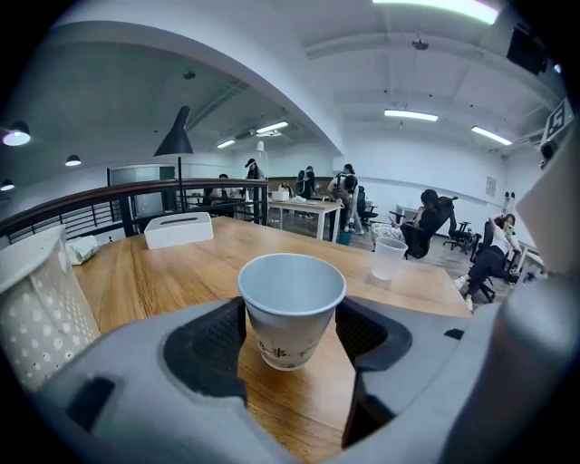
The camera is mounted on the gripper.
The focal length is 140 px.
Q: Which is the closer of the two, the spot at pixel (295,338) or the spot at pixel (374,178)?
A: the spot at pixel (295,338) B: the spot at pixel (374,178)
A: A
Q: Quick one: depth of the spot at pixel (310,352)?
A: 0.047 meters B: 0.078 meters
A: B
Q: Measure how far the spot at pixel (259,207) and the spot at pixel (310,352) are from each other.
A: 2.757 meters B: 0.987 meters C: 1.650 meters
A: C
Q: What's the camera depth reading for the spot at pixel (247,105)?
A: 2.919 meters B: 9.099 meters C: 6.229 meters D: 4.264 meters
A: A
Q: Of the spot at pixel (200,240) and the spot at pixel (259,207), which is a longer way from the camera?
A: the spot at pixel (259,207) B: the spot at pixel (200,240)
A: A
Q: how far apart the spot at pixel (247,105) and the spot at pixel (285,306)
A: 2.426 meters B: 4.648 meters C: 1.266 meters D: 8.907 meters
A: B
